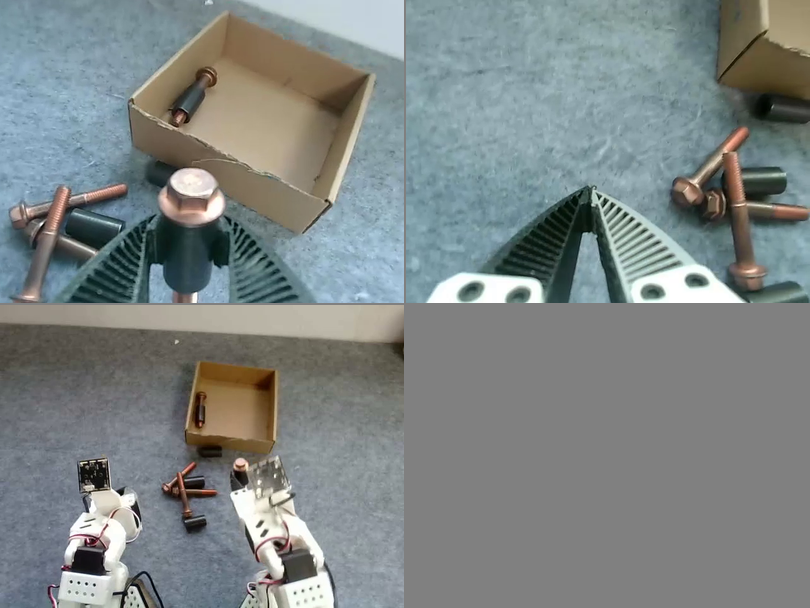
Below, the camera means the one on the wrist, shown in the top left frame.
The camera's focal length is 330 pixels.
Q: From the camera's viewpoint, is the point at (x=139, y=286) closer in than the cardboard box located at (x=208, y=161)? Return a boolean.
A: true
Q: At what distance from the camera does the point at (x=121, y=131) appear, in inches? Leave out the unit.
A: 11.3
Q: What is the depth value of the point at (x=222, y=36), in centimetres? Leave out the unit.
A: 33.3
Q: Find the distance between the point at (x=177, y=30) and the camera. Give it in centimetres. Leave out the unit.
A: 38.9
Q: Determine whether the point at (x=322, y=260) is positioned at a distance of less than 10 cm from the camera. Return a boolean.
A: false
